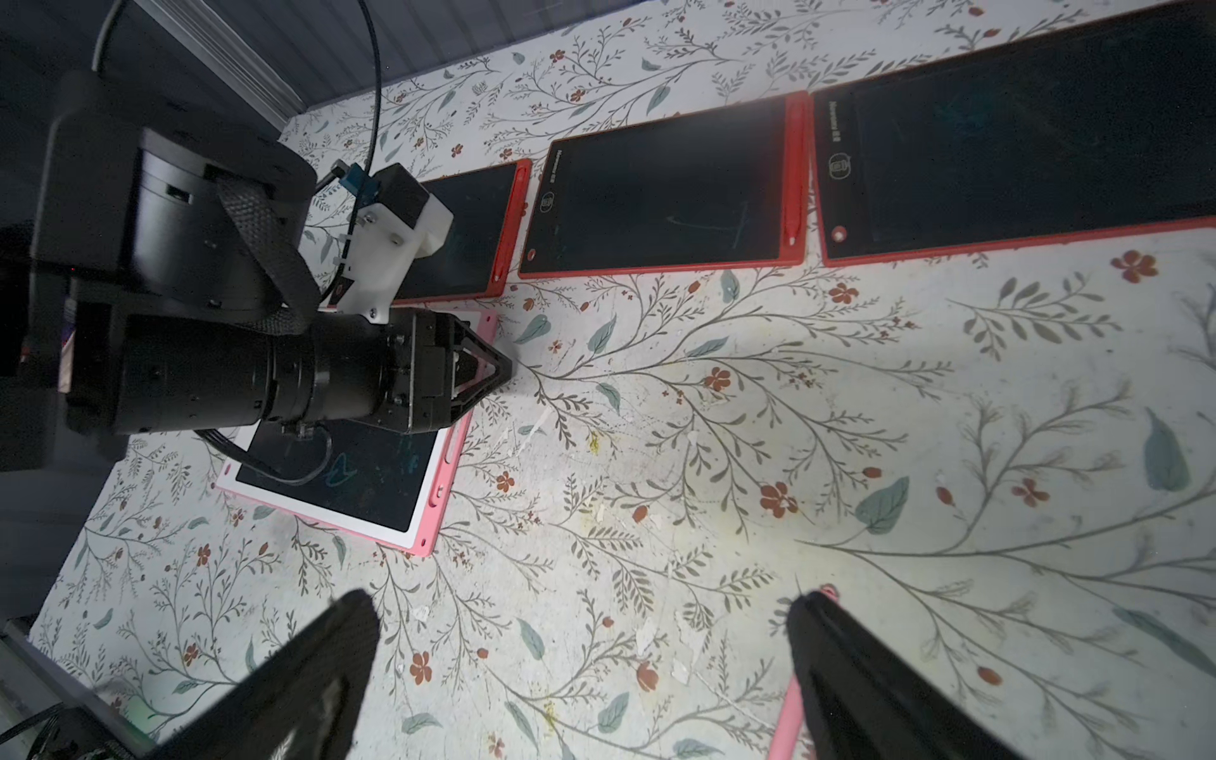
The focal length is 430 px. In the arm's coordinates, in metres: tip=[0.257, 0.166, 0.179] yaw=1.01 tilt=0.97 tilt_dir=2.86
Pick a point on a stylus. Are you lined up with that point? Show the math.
Stylus: pixel (786, 723)
Spot straight below the gripper: (702, 603)
Offset right in the image ≈ 0.036 m
Offset up in the image ≈ -0.047 m
Image right, in the arm's axes = (cos(yaw), sin(yaw)) = (cos(1.01), sin(1.01)) = (0.532, 0.847)
Image up, in the arm's axes = (-sin(yaw), cos(yaw)) = (-0.847, 0.532)
Move = offset right · image right + offset up · image up = 0.036 · (0.532, 0.847) + (-0.047) · (-0.847, 0.532) = (0.059, 0.005) m
Target = tip + move = (0.257, 0.166) + (0.059, 0.005) = (0.316, 0.171) m
Distance to move = √(0.059² + 0.005²) = 0.059 m
Lined up (within 0.02 m)? 0.059 ≥ 0.02, so no
